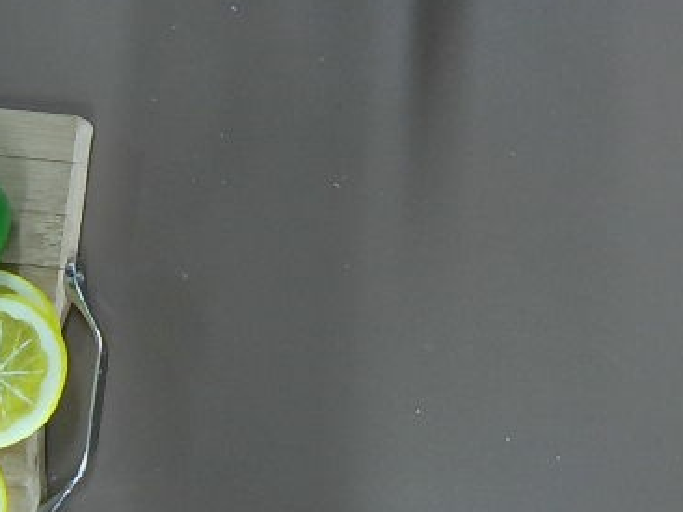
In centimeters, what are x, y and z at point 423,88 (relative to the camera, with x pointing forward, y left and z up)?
(37.1, -3.6, 7.3)

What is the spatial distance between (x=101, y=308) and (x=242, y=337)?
0.06 meters

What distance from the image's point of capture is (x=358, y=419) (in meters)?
0.37

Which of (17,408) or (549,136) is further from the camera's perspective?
(549,136)

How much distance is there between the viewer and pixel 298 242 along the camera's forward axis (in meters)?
0.37

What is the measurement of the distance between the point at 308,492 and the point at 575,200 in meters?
0.17

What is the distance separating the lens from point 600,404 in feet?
1.19

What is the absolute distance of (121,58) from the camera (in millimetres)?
380

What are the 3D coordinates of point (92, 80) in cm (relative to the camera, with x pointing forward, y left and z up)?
(38.0, 11.0, 7.7)

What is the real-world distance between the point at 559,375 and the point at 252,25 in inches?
7.93

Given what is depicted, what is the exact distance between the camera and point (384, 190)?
0.37m

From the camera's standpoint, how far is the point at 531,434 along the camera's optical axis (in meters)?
0.36

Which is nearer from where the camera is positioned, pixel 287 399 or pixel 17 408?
pixel 17 408

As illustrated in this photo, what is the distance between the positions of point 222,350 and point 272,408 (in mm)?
32

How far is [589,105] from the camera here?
366 mm

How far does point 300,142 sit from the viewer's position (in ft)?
1.23

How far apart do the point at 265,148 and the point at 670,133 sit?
0.17m

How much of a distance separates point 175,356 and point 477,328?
0.13 meters

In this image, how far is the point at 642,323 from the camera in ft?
1.19

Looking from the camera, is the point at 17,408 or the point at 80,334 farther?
the point at 80,334

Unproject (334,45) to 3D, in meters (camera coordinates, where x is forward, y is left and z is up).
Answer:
(0.374, 0.003, 0.093)
